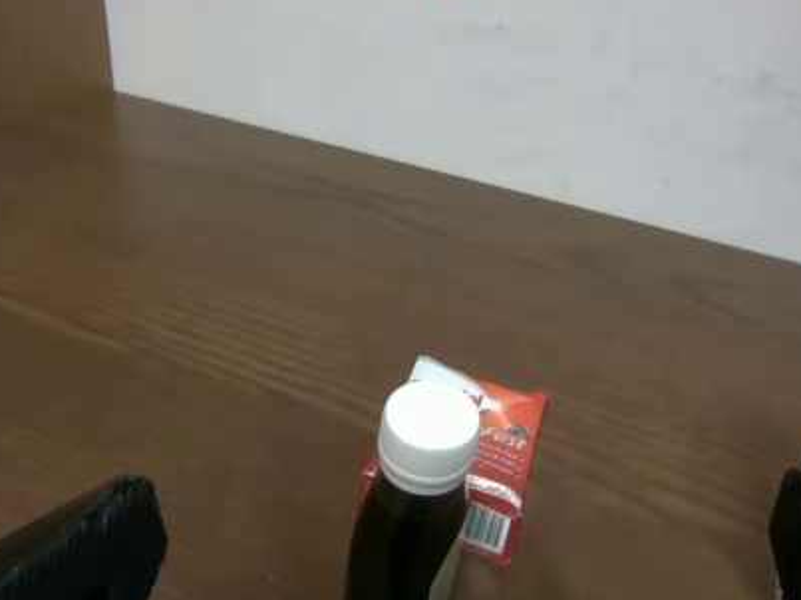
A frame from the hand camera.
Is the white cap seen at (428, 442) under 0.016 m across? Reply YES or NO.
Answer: NO
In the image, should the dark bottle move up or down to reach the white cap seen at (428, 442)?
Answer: up
